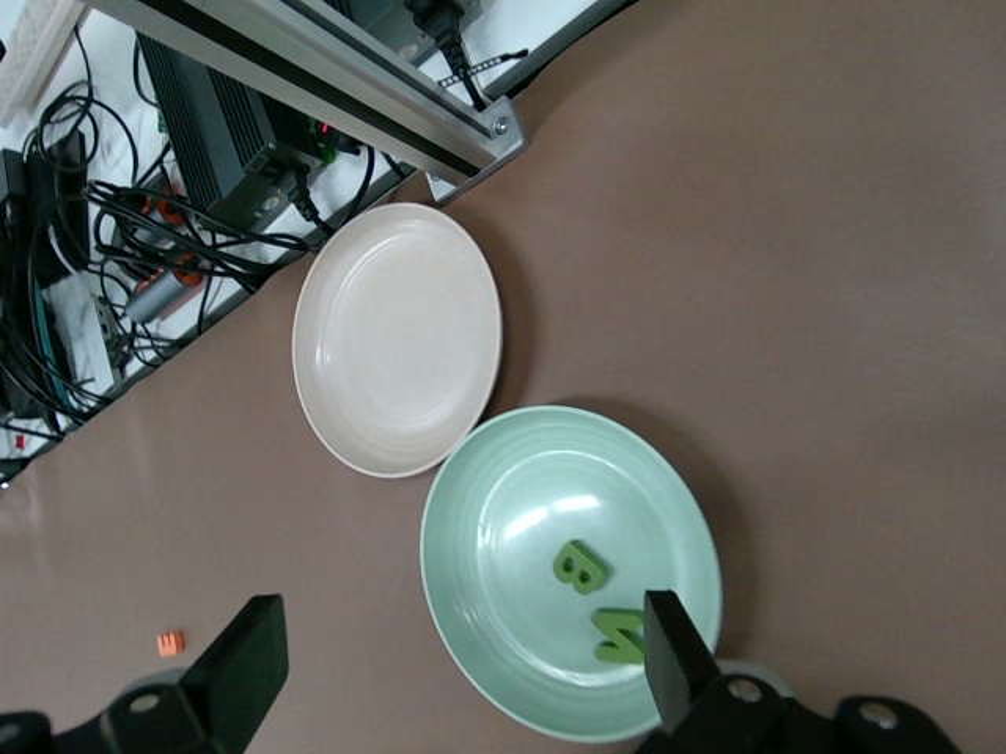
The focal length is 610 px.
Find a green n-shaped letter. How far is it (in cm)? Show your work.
Position in the image: (620, 624)
Edges: (617, 610), (617, 662)
Span in the image = 662 - 610 = 52 px
Actual span: about 3.1 cm
Distance = focal length * actual span / span in the image = 610 * 3.1 / 52 = 36.4 cm
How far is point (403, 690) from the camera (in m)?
0.458
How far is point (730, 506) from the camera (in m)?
0.339
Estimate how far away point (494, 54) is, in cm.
43.0
